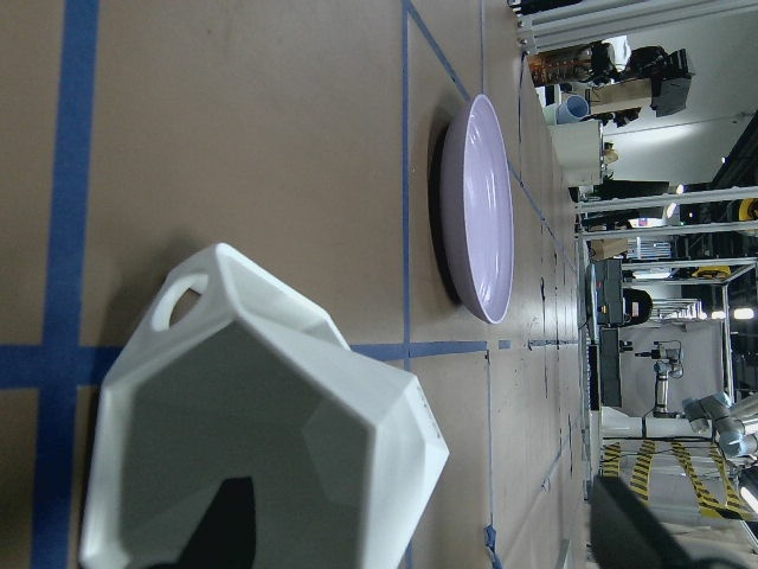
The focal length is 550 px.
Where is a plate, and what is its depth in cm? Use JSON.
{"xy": [475, 190], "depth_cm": 51.7}
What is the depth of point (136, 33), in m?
0.16
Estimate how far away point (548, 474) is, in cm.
99.9
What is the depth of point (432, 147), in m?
0.42
